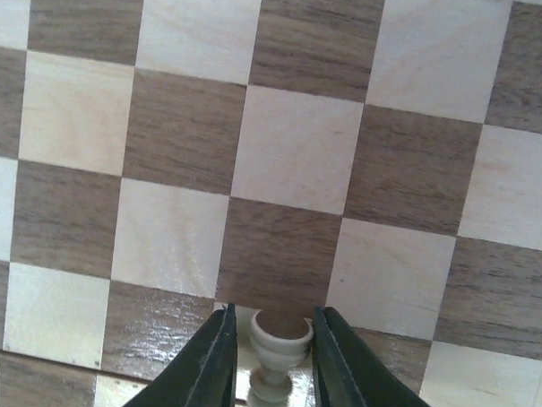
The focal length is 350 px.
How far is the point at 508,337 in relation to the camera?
0.10m

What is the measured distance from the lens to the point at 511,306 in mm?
94

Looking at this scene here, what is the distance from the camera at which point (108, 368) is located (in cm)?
10.2

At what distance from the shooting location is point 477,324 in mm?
95

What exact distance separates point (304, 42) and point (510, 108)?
0.06 metres

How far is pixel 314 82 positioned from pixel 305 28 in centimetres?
1.4

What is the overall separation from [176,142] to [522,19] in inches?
3.62

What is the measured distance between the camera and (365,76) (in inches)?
3.52

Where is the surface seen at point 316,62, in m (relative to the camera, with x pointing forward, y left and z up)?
(0.090, -0.012, 0.036)

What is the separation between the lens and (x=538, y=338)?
9.5 centimetres

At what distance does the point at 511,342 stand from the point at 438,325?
20 millimetres

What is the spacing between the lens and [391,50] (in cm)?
8.8

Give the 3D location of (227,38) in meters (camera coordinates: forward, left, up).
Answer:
(0.090, 0.011, 0.042)

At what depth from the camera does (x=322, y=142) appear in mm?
92

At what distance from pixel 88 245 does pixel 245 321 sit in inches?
1.94

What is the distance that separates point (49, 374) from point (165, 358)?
0.04m

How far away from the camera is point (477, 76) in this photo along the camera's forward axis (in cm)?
8.8

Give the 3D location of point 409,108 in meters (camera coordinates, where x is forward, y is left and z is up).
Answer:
(0.090, -0.035, 0.024)
